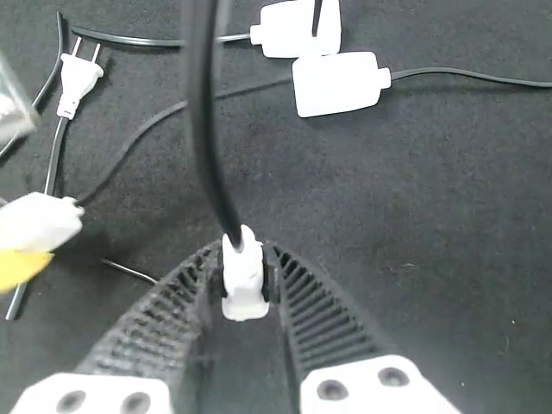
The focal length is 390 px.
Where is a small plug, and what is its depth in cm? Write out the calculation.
Location: (243, 289)
Edge pixels: (223, 272), (263, 272)
Apparent span = 263 - 223 = 40 px
True span ≈ 1.2 cm
Distance from the camera = focal length · true span / apparent span = 390 · 1.2 / 40 = 11.7 cm
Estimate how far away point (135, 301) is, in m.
0.215
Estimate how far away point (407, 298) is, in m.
0.204
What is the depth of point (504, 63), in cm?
23.6
